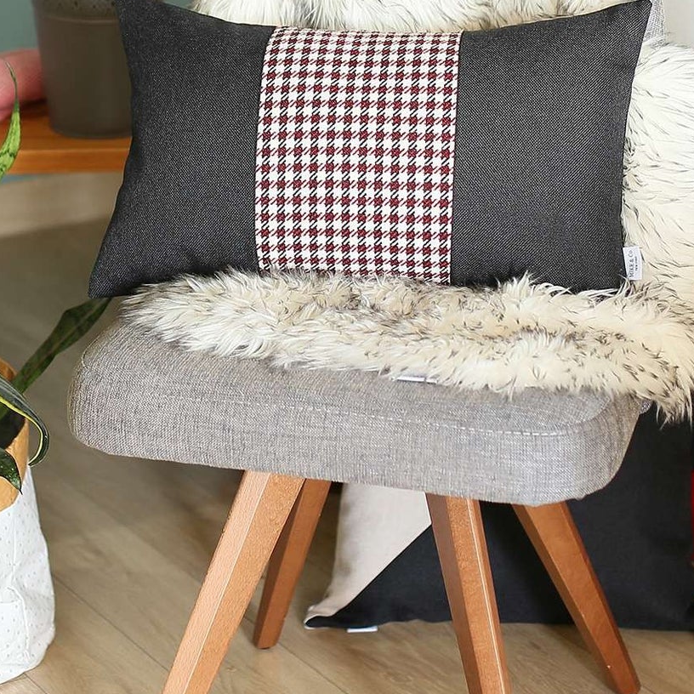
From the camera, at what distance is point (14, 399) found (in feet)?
5.07

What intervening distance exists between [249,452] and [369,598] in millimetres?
511

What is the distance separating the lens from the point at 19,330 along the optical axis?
260 centimetres

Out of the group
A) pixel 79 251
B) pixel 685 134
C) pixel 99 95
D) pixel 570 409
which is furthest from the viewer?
pixel 79 251

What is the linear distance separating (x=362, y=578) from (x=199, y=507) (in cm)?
38

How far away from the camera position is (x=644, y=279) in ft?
4.99

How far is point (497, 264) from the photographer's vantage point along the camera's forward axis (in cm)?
147

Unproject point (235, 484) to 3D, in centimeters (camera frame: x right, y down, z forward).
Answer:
(-15, 19, 215)

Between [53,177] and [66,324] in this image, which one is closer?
[66,324]

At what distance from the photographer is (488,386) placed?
1.33 meters

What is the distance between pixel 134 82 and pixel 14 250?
58.8 inches

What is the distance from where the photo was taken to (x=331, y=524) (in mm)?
2060

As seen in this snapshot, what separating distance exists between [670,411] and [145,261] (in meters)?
0.51

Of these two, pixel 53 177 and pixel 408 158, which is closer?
pixel 408 158

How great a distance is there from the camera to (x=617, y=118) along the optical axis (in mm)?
1478

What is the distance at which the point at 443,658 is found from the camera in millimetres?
1769

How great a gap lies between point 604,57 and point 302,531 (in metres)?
0.60

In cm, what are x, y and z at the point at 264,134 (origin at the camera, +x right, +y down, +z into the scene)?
(-8, -20, 147)

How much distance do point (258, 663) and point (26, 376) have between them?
41 cm

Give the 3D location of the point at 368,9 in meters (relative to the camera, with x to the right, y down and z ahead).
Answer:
(0.02, -0.35, 1.63)

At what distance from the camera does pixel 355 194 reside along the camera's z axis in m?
1.47

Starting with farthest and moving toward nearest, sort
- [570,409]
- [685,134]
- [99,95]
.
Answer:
[99,95] > [685,134] > [570,409]

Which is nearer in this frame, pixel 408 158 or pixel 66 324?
pixel 408 158
